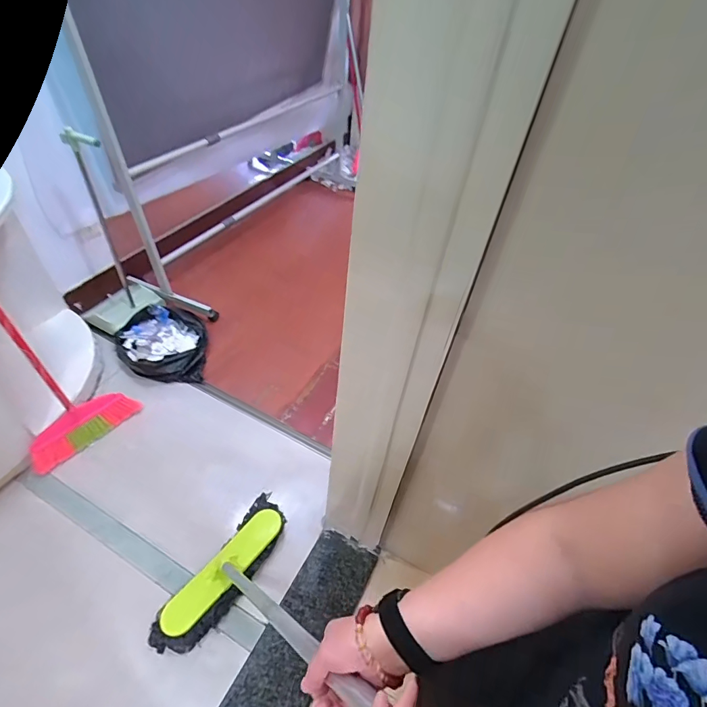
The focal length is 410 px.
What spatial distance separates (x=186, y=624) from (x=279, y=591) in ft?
0.762

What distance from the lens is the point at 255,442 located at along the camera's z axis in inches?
55.98

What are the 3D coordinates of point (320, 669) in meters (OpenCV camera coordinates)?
(-0.034, 0.317, 0.408)

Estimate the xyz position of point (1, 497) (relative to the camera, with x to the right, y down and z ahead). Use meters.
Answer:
(-1.037, 0.423, 1.197)

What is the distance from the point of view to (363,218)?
21.26 inches

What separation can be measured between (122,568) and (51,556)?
8.33 inches

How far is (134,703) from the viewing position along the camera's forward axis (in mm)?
925

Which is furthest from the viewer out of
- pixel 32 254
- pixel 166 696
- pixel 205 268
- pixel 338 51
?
pixel 338 51

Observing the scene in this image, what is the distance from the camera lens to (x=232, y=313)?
1.704 m

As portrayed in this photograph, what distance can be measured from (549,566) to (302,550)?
97.5cm

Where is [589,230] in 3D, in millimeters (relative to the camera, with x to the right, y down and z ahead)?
(257, -134, 444)

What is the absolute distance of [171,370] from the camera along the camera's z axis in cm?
149.2

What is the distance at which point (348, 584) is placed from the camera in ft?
3.696

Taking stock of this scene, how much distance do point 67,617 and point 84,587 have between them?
0.228 ft

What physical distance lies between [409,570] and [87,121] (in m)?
1.687

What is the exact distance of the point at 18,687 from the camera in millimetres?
963

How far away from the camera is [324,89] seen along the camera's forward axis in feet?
6.848

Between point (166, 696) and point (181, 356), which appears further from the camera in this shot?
point (181, 356)

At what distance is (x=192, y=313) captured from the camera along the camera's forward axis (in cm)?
168.7

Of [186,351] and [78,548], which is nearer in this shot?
[78,548]

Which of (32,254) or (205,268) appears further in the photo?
(205,268)

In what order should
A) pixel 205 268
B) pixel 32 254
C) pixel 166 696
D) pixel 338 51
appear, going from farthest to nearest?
1. pixel 338 51
2. pixel 205 268
3. pixel 32 254
4. pixel 166 696

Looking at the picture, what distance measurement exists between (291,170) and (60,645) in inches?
96.91
